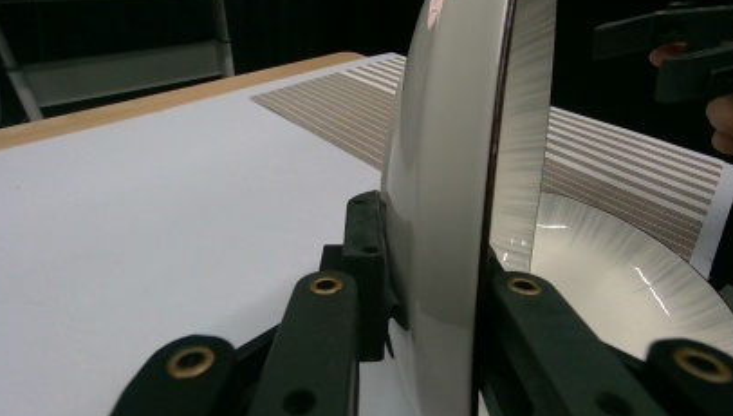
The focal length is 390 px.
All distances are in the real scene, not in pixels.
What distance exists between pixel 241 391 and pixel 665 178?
0.463 meters

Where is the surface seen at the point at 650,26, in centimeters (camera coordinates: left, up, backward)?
(-18.4, 11.7, -25.3)

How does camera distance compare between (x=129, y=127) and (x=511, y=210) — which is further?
(x=129, y=127)

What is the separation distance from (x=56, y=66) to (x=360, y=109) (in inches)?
56.42

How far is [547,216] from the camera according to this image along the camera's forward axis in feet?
0.912

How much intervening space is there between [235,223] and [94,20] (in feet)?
5.065

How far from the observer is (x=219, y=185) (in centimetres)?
32.9

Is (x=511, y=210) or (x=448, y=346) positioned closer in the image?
(x=448, y=346)

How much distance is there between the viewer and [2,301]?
0.222 m

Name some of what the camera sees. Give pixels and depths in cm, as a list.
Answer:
- held plate [450,170]: 6.7 cm

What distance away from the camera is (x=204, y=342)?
6.2cm

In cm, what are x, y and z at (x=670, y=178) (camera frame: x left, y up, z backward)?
(-30.6, 3.0, -39.3)

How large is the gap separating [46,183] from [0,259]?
0.089 meters

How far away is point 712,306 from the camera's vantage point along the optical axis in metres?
0.221

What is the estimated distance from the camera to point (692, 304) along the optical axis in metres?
0.227

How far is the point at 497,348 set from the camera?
7.2cm

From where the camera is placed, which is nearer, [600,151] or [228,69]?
[600,151]

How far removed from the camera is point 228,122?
42.1 centimetres
